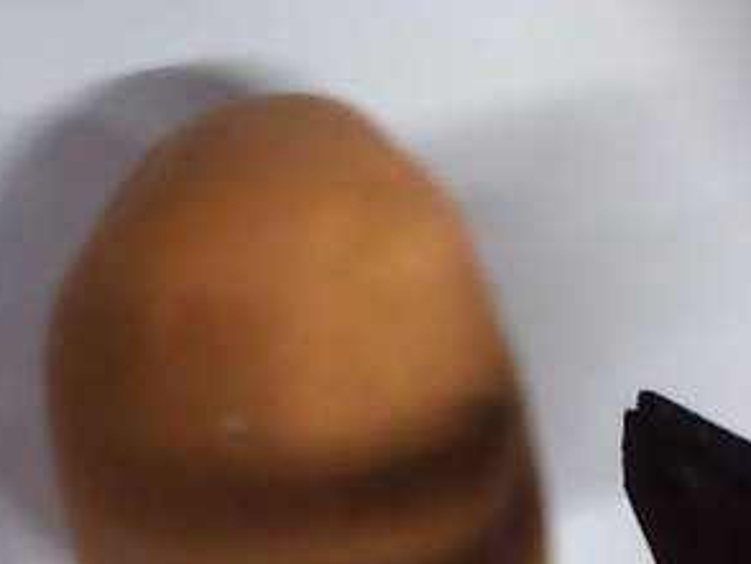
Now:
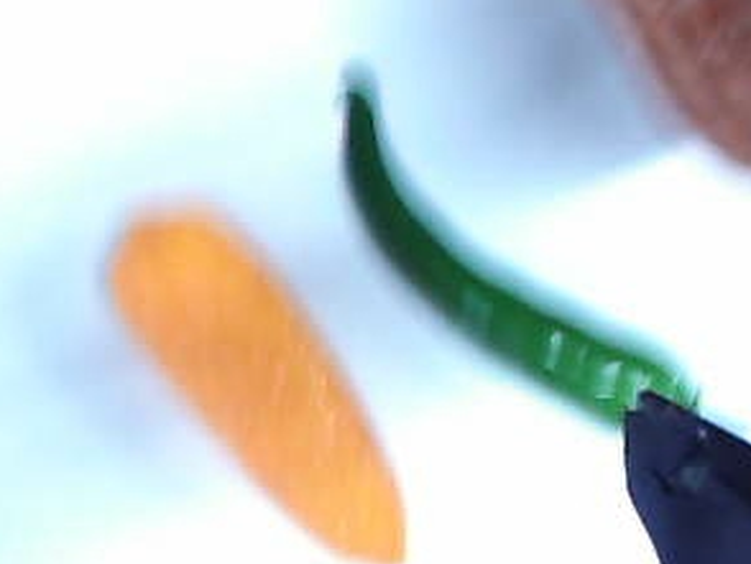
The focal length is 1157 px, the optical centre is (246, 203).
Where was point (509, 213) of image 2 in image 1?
out of view
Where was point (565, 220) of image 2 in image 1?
out of view
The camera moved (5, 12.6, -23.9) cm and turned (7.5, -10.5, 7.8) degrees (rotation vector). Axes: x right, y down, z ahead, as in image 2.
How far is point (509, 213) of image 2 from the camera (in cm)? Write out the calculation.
In image 1: out of view, so can't triangulate
Depth by eye ≈ 40.4 cm
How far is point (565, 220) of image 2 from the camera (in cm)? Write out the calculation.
In image 1: out of view, so can't triangulate
Depth by eye ≈ 40.2 cm
